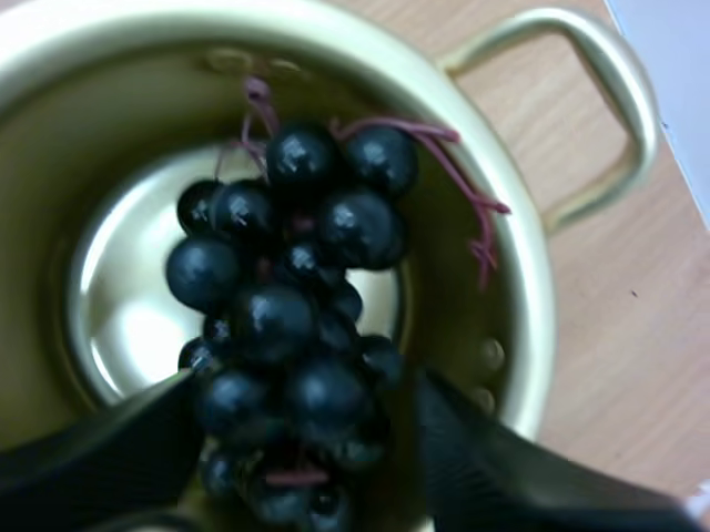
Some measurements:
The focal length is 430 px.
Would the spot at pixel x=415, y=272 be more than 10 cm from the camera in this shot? yes
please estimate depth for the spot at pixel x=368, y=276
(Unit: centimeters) It's roughly 17.5 cm from the lens.
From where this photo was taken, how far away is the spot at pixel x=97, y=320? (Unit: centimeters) Approximately 15.5 cm.
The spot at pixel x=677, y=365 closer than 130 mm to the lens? no
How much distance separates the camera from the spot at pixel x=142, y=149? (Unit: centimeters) Estimated at 14.2 cm.
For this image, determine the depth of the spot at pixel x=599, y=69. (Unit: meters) Depth: 0.092 m.
